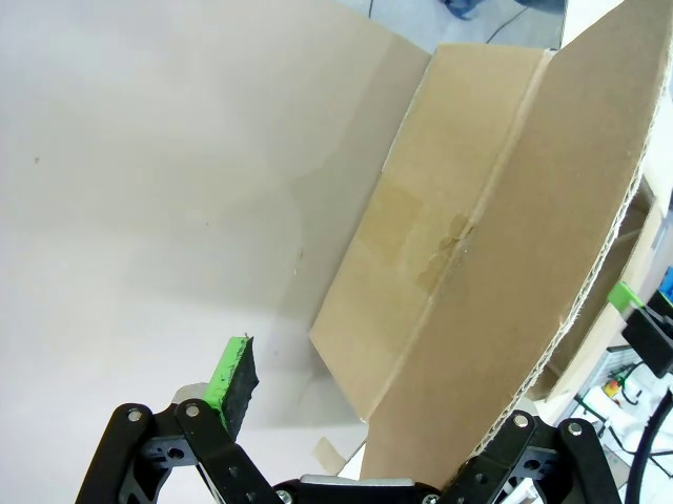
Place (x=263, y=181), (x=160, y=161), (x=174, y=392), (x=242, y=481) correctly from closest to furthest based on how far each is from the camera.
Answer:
(x=242, y=481), (x=160, y=161), (x=263, y=181), (x=174, y=392)

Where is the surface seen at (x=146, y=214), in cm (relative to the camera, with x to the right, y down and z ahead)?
(-11.8, -2.7, 21.7)

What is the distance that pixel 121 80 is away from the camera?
175 mm

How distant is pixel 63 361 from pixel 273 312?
17.3 centimetres

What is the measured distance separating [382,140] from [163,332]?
21.3 cm

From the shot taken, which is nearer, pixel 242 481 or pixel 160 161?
pixel 242 481

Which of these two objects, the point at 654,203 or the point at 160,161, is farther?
the point at 654,203

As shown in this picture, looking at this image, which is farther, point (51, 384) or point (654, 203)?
point (654, 203)

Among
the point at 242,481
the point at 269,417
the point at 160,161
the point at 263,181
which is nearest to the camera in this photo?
the point at 242,481

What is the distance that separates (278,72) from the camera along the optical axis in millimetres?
213

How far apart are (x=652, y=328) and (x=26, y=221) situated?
0.450 meters

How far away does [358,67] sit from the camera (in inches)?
9.15

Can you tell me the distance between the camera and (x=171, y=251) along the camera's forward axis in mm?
235

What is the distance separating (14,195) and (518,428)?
0.895 ft

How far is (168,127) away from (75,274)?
0.114 m

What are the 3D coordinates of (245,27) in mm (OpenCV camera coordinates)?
(-53, -135, 192)

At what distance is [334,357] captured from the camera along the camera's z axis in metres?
0.271

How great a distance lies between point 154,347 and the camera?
259 millimetres

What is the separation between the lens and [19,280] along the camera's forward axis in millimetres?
192

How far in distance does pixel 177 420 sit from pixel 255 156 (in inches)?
7.08

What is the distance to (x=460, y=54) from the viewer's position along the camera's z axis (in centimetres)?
22.1

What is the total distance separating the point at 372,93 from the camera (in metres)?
0.245

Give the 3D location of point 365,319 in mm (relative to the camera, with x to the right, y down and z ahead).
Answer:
(19, 42, 253)
